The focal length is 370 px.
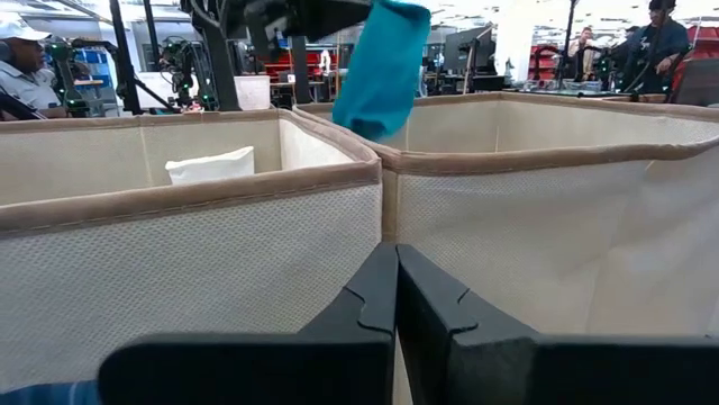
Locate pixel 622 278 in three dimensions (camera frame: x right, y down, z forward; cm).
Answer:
(16.1, 4.6, 21.9)

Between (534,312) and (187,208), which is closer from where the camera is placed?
(187,208)

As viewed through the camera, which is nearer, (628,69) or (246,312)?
(246,312)

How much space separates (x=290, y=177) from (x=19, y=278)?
92 millimetres

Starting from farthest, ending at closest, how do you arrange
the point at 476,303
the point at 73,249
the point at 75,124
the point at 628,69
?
the point at 628,69 → the point at 75,124 → the point at 73,249 → the point at 476,303

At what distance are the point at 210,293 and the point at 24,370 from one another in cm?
6.7

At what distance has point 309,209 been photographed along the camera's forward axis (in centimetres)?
13.8

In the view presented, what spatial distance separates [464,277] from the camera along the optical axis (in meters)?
0.181

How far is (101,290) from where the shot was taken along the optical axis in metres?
0.123

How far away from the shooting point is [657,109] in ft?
1.026

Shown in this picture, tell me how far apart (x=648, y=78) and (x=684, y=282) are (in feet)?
11.685

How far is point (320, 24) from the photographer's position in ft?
1.271

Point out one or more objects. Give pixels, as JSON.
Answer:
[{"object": "sock", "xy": [382, 65]}]

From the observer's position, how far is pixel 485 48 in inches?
138.71

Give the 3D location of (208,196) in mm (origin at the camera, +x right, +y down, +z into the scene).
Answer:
(-52, -2, 125)

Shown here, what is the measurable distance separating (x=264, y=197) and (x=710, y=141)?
0.777 ft

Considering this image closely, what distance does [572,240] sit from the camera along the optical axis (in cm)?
19.2

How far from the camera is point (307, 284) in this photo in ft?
0.483
